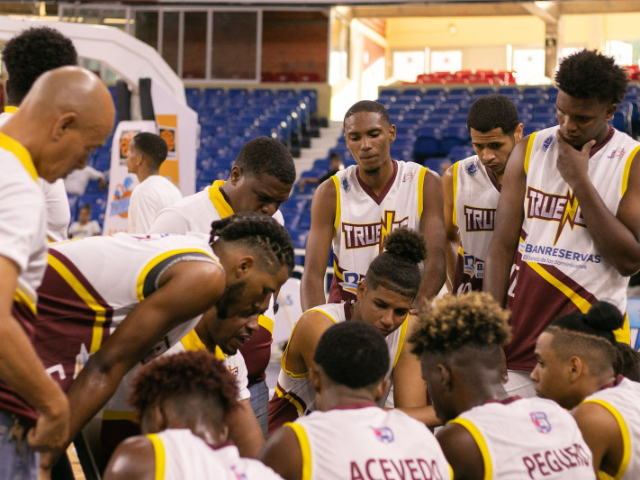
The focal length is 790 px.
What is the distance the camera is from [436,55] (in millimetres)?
24620

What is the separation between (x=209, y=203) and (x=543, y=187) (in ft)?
4.91

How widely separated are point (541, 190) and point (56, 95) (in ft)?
6.80

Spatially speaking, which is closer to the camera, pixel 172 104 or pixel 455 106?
pixel 172 104

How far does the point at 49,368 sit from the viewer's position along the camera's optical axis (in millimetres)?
2125

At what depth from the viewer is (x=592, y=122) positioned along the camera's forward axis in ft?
10.3

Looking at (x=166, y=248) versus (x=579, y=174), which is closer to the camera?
(x=166, y=248)

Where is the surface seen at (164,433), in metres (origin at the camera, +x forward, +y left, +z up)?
(1.88, 0.37, -0.46)

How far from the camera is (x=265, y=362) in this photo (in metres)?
3.79

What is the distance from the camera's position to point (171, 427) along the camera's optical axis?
198cm

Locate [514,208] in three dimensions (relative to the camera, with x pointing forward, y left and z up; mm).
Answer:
(3358, -825, 134)

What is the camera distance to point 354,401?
2237mm

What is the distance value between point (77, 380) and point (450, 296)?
1.20 metres

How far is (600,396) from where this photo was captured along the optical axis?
9.00 ft

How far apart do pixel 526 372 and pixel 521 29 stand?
22.4m

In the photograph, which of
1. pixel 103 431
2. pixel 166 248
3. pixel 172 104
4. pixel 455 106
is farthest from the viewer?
pixel 455 106

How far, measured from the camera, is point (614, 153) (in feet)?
10.4

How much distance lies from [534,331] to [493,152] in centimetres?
107

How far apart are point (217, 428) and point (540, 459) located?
981mm

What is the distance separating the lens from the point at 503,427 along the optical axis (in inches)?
92.3

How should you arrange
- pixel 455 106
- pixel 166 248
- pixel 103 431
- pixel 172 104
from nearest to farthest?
pixel 166 248 < pixel 103 431 < pixel 172 104 < pixel 455 106

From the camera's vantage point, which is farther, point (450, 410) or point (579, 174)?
point (579, 174)

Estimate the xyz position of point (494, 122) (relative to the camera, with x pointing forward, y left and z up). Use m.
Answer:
(3.87, -0.85, 0.57)
